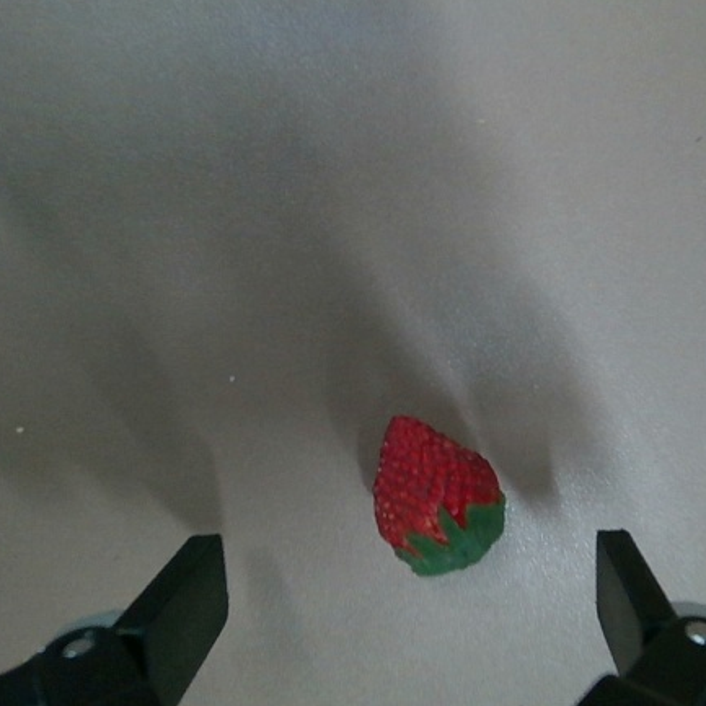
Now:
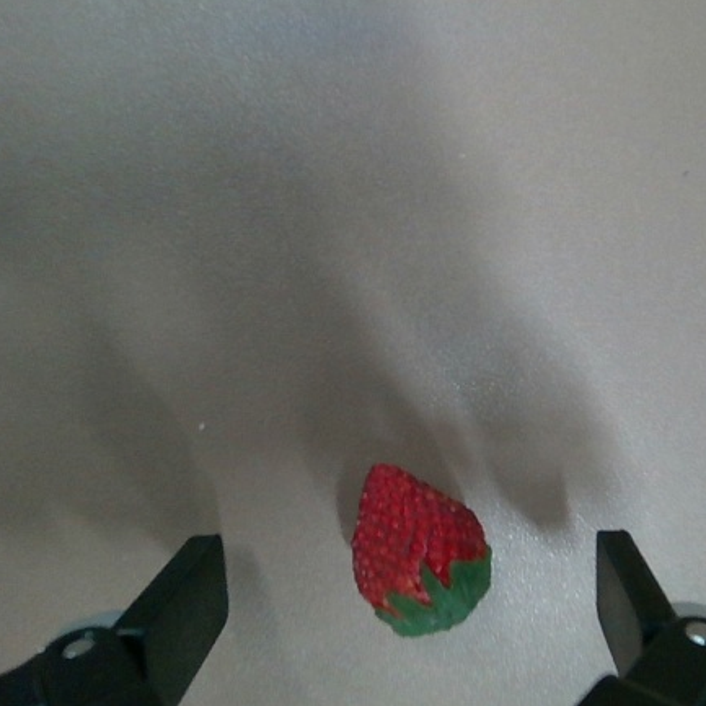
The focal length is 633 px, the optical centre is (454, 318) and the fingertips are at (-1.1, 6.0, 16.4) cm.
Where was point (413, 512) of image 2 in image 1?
[431, 459]
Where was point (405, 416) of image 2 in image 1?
[423, 372]
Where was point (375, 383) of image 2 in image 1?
[395, 340]
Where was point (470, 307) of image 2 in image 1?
[486, 267]
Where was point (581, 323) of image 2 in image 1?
[594, 284]
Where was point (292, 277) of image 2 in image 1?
[319, 237]
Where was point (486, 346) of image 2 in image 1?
[502, 305]
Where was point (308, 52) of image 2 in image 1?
[332, 20]
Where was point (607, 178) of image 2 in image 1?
[621, 143]
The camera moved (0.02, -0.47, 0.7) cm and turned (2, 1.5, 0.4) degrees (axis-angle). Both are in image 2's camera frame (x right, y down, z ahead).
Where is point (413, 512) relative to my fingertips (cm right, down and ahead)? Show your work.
In image 1: (431, 459)
Lens distortion: small
With the camera's turn undone = (431, 459) rotated by (-2, -1.5, -0.4) degrees = (415, 483)
Shift in y = 483 - 512 = -29 px
Pixels from centre = 483 - 318 = 165 px
Depth = (focal length * move down - pixels from centre * move ahead) / shift = (633 * (-0.47) - 165 * 0.7) / (-29) = (-297.51 - 115.5) / (-29) = -413.01 / (-29) = 14.2 cm
Right of the camera = (x - centre x) * depth / focal length = (413 - 454) * 14.2 / 633 = -0.9 cm
Down from the camera = (y - centre y) * depth / focal length = (512 - 318) * 14.2 / 633 = 4.4 cm
From the fingertips = (right, down, depth) - fingertips = (-0.9, 4.4, 14.2) - (-1.1, 6.0, 16.4) = (0.2, -1.6, -2.2) cm
Is that point where the fingertips would close? no
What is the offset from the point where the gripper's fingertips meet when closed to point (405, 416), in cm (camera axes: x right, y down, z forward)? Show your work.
In image 1: (423, 372)
Lens distortion: small
With the camera's turn undone = (423, 372) rotated by (-2, -1.5, -0.4) degrees = (407, 395)
Shift in y = 395 - 416 = -21 px
Pixels from centre = 395 - 318 = 77 px
Depth = (focal length * move down - pixels from centre * move ahead) / shift = (633 * (-0.47) - 77 * 0.7) / (-21) = (-297.51 - 53.9) / (-21) = -351.41 / (-21) = 16.7 cm
Right of the camera = (x - centre x) * depth / focal length = (405 - 454) * 16.7 / 633 = -1.3 cm
Down from the camera = (y - centre y) * depth / focal length = (416 - 318) * 16.7 / 633 = 2.6 cm
From the fingertips = (right, down, depth) - fingertips = (-1.3, 2.6, 16.7) - (-1.1, 6.0, 16.4) = (-0.2, -3.4, 0.3) cm
Is that point where the fingertips would close? no
